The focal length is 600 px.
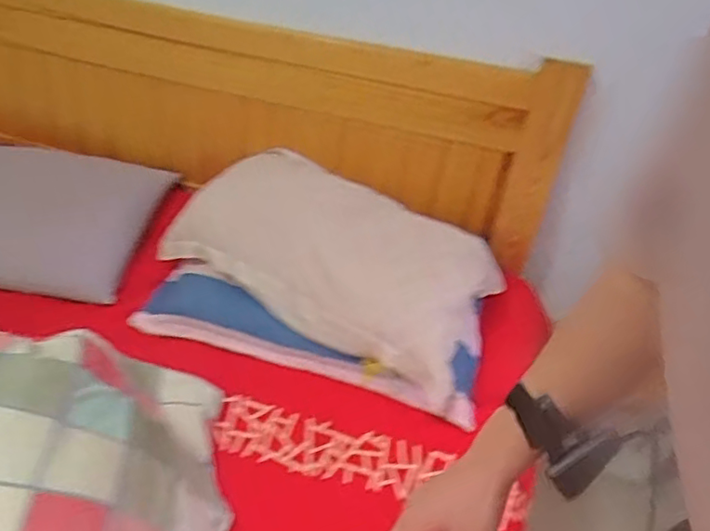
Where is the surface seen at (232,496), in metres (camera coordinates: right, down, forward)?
(-0.209, 0.396, 1.009)

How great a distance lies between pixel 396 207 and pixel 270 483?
25.86 inches

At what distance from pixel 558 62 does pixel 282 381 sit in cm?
87.1

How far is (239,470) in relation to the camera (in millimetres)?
1063

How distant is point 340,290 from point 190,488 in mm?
456

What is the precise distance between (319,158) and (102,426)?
0.94 meters

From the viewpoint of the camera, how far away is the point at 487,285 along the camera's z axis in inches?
51.17

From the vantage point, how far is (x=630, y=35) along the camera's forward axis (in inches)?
49.68

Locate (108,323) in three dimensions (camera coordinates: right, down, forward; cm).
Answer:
(-55.6, 13.1, 132.5)

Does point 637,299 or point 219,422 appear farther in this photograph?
point 219,422

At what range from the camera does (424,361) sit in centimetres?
113.9

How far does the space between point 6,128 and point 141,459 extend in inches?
52.99

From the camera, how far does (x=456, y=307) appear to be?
118.2 cm

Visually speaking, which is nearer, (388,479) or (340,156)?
(388,479)

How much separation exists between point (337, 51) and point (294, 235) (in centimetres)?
44.0

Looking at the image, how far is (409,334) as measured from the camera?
112.8 cm

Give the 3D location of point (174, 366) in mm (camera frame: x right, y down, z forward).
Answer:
(-364, 203, 1187)

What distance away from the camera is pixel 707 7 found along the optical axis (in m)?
1.23

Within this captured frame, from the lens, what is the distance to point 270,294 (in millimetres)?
1221

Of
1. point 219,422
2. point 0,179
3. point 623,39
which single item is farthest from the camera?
point 0,179

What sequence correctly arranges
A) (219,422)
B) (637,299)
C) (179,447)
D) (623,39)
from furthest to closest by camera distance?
(623,39) > (219,422) > (179,447) > (637,299)

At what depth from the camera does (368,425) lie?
1.14 meters

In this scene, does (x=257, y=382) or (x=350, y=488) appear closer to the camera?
(x=350, y=488)
